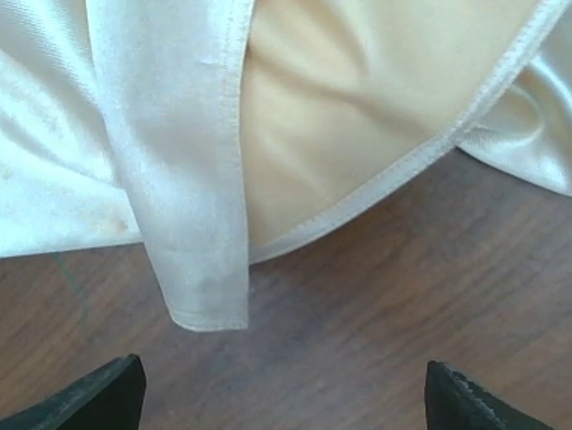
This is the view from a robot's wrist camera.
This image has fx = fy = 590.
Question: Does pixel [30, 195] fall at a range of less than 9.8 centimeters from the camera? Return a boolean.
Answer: false

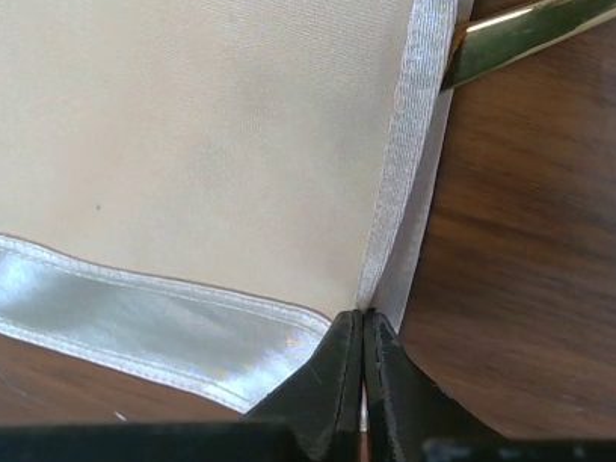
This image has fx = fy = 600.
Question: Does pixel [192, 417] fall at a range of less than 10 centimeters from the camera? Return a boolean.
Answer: false

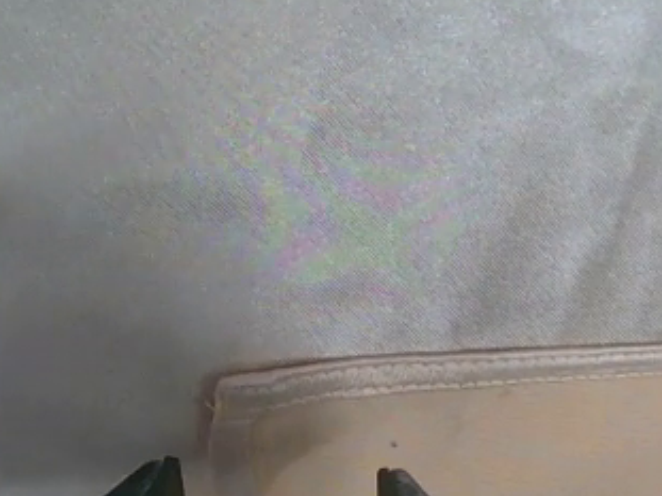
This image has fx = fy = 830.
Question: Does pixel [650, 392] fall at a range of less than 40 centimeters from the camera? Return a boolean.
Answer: true

